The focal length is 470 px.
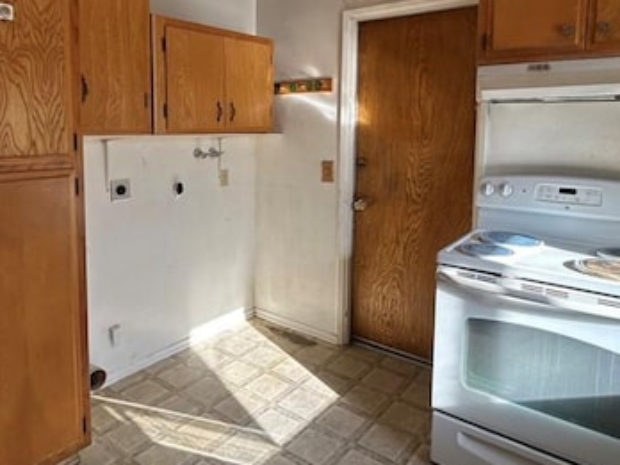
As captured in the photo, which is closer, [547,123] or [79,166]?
[79,166]

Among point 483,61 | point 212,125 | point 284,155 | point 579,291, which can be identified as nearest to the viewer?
point 579,291

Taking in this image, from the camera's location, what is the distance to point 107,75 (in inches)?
71.8

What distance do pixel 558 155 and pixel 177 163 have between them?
1.97m

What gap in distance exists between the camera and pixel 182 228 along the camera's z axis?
9.20 ft

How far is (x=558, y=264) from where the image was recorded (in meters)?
1.79

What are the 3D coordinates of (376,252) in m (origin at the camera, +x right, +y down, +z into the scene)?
(0.39, 0.09, 2.94)

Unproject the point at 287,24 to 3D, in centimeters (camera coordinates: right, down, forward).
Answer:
(-15, -135, 283)

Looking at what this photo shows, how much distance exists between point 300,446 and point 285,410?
0.85 ft

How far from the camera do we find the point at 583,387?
1738 mm

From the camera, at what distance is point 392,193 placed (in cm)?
281

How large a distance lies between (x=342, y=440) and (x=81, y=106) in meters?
1.82

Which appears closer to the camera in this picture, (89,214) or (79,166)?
(79,166)

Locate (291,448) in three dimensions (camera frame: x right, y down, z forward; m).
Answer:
(-0.10, 0.91, 2.18)

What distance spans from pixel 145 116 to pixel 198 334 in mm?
1545

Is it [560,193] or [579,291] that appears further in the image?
[560,193]

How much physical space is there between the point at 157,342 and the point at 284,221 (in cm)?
108

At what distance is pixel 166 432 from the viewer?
88.1 inches

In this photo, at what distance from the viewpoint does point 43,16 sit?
1.45 metres

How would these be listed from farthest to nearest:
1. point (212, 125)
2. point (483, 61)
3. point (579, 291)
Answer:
1. point (212, 125)
2. point (483, 61)
3. point (579, 291)

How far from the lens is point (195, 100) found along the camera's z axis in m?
2.25

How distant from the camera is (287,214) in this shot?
3131 millimetres

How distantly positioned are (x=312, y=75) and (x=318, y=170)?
592 mm
